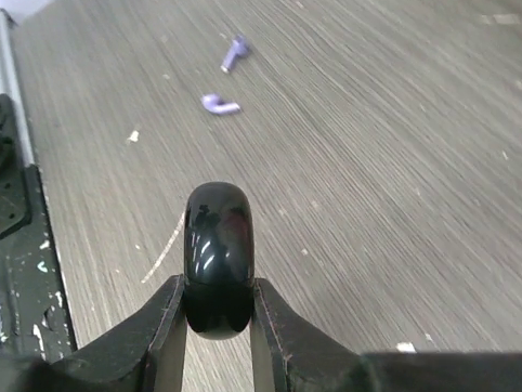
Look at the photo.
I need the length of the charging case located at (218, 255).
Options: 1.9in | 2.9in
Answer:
1.9in
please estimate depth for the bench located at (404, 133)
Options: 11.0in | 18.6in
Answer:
11.0in
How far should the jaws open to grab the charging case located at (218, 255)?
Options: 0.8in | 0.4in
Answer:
0.8in
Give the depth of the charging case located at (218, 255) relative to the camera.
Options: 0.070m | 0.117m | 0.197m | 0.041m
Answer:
0.117m
